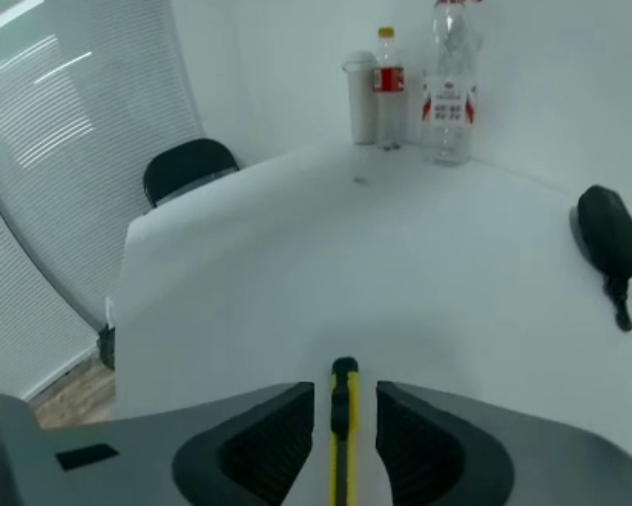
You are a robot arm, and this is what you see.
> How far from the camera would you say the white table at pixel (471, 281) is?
178mm
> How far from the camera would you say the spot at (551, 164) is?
241mm
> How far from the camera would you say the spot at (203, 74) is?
948mm
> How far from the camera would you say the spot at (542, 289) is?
151mm
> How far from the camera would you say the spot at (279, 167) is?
485mm
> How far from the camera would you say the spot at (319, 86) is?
599mm
